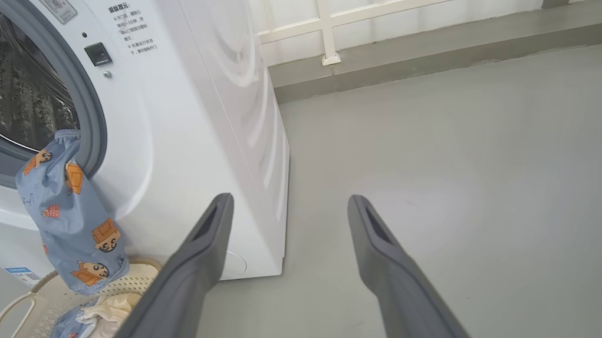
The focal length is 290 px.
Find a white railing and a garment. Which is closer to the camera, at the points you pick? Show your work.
White railing: at (330, 19), depth ~ 103.2 cm
Garment: at (81, 235), depth ~ 39.9 cm
Comparison: 39.9 < 103.2
Answer: garment
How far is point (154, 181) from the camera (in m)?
0.393
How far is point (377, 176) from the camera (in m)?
0.691
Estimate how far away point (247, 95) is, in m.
0.500
